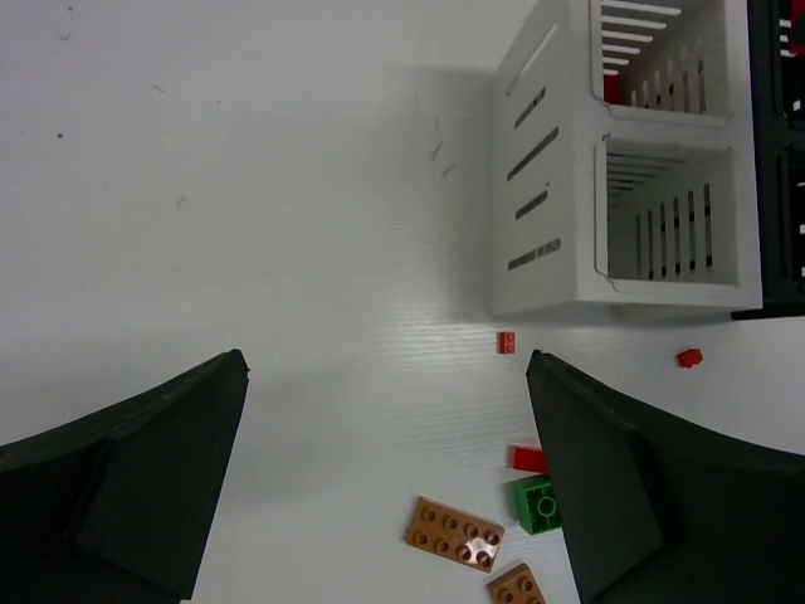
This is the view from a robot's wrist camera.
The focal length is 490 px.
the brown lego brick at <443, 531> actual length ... 6.5 cm
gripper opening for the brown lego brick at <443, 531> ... 3.2 cm
